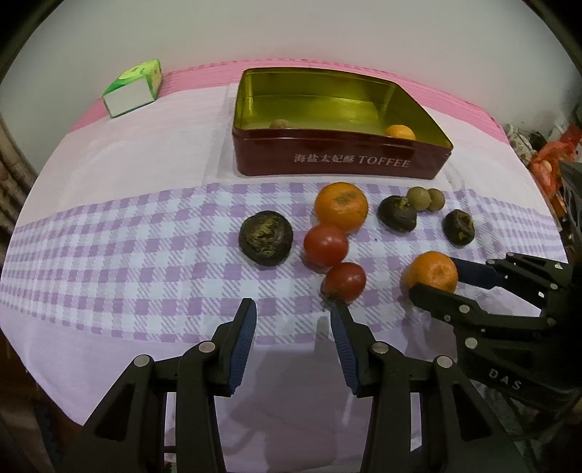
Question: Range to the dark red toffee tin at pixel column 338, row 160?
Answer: About 19.3 cm

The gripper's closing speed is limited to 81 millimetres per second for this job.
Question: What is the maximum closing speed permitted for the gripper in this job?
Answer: The maximum permitted closing speed is 81 millimetres per second.

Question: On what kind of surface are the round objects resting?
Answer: A table with a checked cloth pattern

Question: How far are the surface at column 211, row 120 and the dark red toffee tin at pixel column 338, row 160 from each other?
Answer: About 17.8 cm

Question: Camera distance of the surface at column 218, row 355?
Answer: About 7.4 cm

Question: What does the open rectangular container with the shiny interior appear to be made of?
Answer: Metal

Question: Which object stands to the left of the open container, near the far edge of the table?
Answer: A small green and white block

